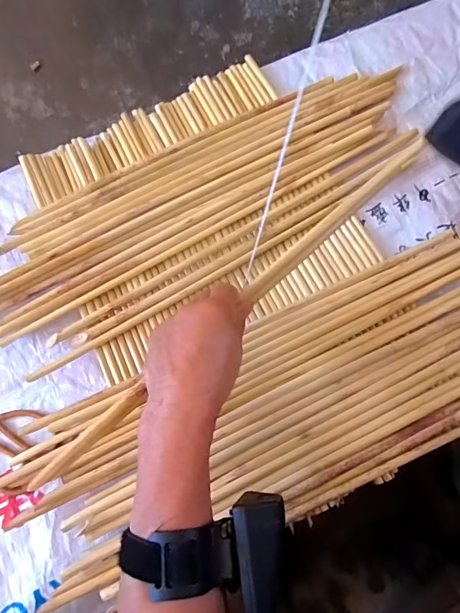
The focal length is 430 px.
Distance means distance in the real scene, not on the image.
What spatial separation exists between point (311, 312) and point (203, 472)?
0.700ft

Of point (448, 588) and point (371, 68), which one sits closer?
point (371, 68)

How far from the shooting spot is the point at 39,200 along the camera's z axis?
0.494 m

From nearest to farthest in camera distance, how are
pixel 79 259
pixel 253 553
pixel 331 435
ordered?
pixel 253 553
pixel 331 435
pixel 79 259

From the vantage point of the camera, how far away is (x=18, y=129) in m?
0.887

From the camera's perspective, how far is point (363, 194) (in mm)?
397

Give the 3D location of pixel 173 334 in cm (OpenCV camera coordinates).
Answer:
(-4.2, 2.1, 31.6)

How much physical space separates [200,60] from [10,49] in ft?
1.345

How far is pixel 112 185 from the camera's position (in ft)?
1.596

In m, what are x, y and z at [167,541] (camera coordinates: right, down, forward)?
(-0.037, 0.140, 0.257)

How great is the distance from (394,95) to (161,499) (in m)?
0.516

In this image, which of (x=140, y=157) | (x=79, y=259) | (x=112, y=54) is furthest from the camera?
(x=112, y=54)

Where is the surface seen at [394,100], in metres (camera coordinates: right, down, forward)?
(0.199, -0.250, 0.524)

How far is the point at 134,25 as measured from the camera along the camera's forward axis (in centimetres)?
94.1

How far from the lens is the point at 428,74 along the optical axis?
1.740 ft

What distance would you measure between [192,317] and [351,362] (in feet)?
0.614

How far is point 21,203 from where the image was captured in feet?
1.666

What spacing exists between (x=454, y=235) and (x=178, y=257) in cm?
30.4

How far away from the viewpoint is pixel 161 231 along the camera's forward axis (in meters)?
0.472

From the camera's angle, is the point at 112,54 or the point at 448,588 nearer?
the point at 448,588

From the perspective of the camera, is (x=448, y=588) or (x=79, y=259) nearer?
(x=79, y=259)

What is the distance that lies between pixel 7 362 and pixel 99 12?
86.4cm

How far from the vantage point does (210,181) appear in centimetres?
48.0
